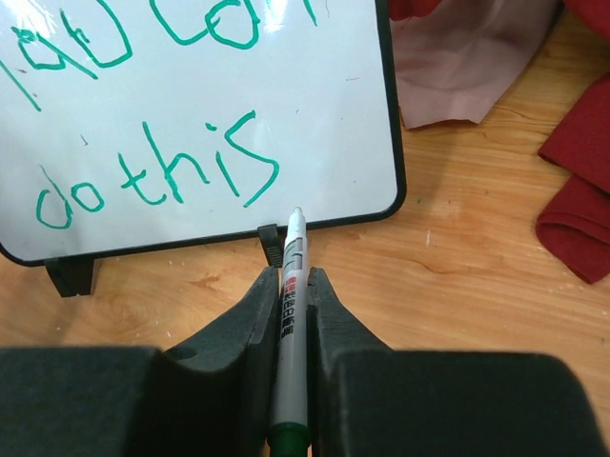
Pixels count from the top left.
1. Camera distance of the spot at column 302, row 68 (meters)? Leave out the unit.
0.219
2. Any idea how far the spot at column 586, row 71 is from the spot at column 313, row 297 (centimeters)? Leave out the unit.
30.6
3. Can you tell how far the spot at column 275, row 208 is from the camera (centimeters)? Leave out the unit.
26.5
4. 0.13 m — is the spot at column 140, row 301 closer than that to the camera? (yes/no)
No.
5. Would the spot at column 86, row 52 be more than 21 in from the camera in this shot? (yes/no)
No.
